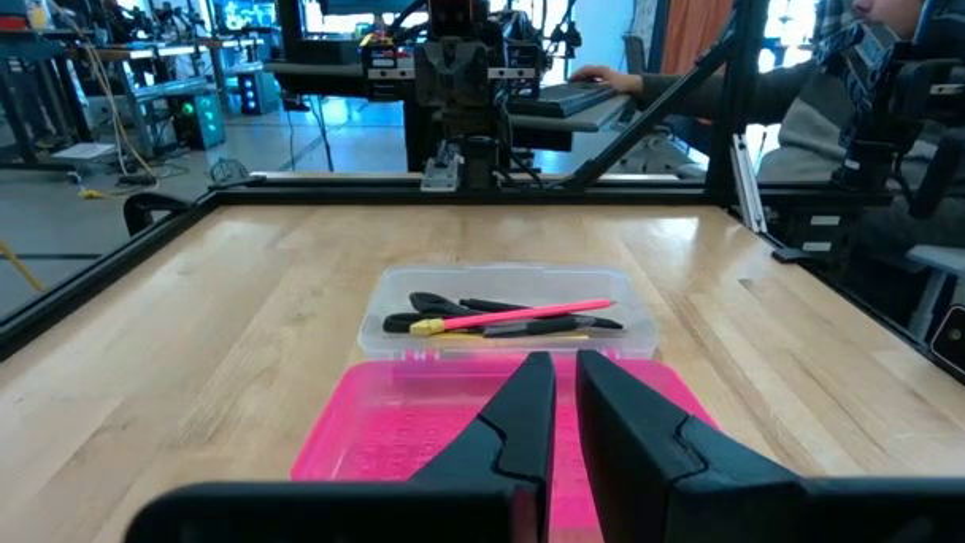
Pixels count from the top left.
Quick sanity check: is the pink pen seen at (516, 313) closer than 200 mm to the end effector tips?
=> no
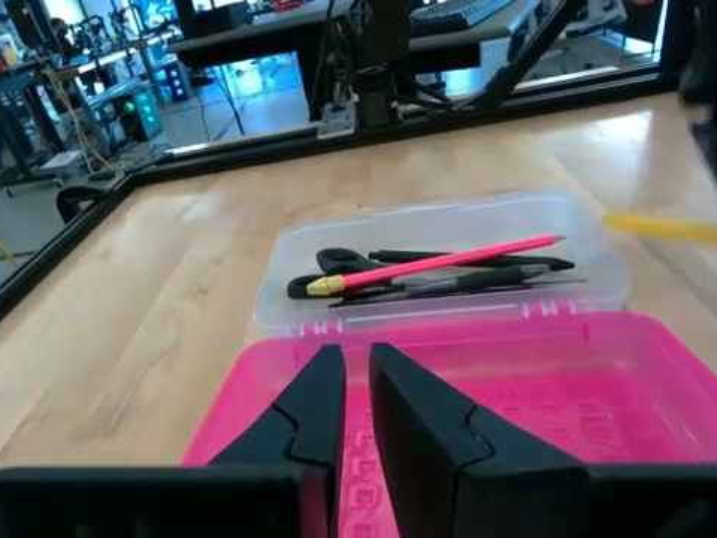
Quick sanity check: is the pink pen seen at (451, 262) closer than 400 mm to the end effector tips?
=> yes
